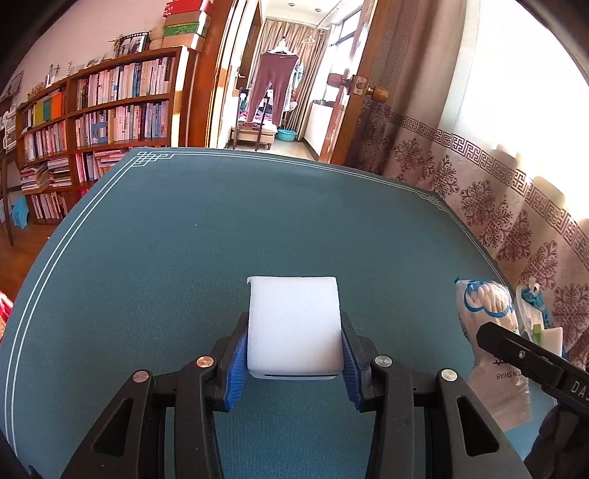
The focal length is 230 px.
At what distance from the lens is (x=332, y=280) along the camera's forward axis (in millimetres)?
116

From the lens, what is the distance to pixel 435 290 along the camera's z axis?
245 mm

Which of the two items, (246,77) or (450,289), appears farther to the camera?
(246,77)

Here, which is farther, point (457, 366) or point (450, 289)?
point (450, 289)

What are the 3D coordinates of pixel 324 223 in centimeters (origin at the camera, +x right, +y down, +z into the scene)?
(3.5, -4.6, 28.6)

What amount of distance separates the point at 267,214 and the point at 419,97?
2.513ft

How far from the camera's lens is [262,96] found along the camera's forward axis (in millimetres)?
2013

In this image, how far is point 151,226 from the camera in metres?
0.210

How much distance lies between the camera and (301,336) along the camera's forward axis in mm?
98

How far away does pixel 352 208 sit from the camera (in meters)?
0.336

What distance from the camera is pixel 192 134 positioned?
1.085 m

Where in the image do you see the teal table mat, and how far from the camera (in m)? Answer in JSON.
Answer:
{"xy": [184, 240], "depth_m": 0.208}

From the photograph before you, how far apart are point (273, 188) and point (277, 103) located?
7.902 feet

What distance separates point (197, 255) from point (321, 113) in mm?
3858

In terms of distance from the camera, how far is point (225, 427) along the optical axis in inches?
4.14

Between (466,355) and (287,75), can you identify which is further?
(287,75)

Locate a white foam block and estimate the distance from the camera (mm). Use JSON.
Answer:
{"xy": [293, 324], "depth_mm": 101}

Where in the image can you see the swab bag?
[494,382]

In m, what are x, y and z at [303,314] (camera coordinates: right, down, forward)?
(0.003, 0.026, 0.105)

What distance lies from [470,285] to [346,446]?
0.147m
